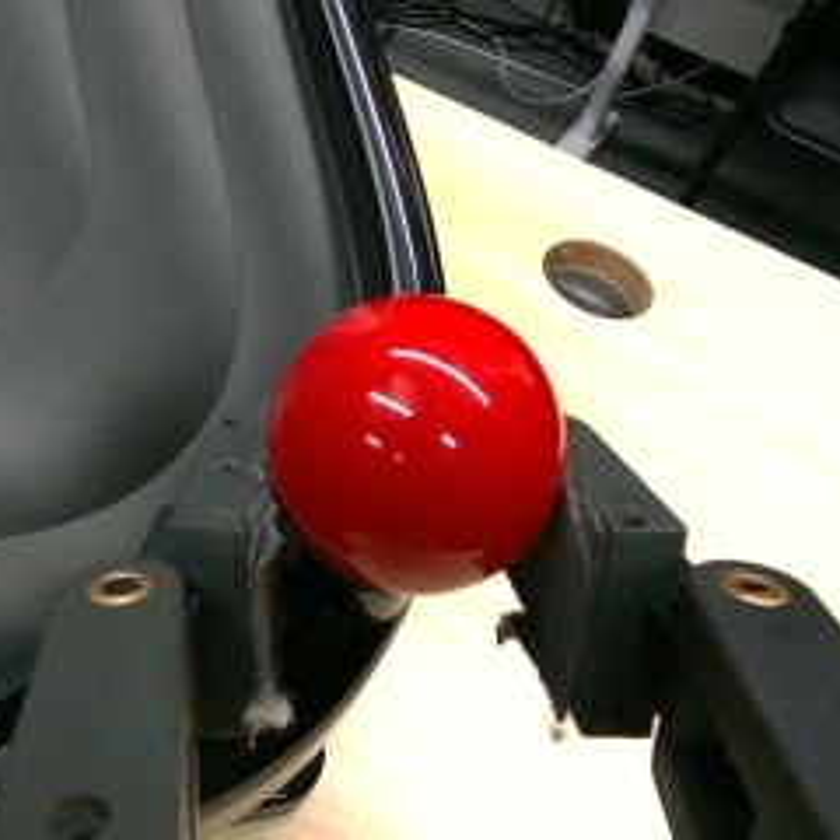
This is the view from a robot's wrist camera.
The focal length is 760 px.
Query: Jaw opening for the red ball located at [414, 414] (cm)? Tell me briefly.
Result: About 3.3 centimetres.
